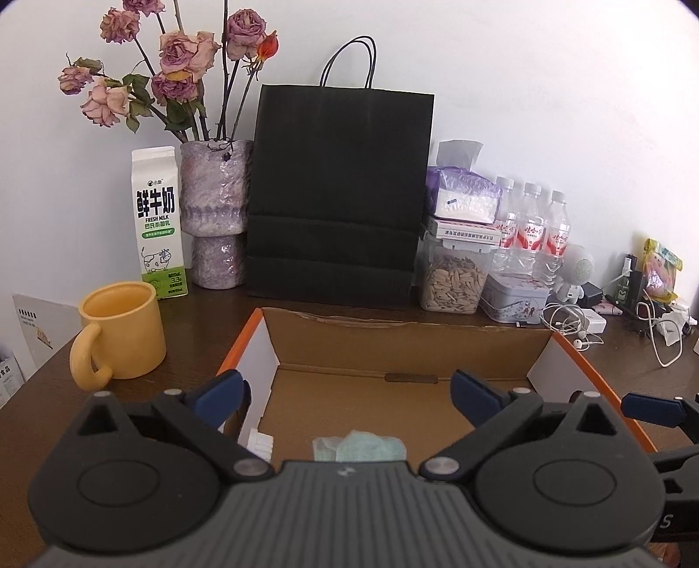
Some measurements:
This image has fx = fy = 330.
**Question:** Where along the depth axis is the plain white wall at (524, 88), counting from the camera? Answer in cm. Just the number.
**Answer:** 45

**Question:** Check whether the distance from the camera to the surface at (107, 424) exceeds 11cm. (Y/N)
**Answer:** N

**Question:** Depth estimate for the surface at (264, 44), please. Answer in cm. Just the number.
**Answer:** 27

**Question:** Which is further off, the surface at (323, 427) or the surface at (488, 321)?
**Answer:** surface at (488, 321)

